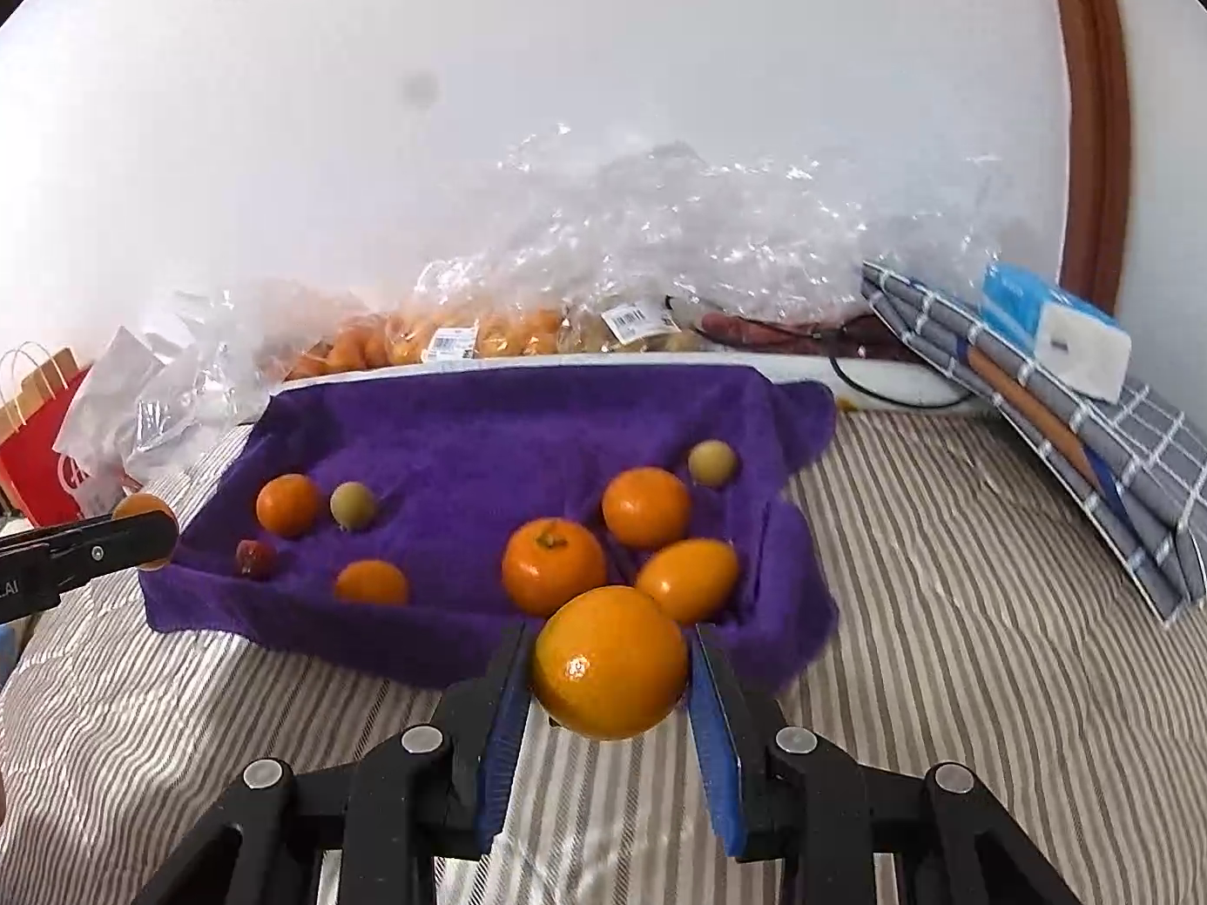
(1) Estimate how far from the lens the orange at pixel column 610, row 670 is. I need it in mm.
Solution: ~100 mm.
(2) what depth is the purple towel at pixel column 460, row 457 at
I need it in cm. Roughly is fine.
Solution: ~33 cm.
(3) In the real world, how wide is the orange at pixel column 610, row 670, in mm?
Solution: ~31 mm.
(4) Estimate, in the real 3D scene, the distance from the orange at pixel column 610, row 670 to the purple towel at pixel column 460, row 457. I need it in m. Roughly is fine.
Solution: ~0.25 m.
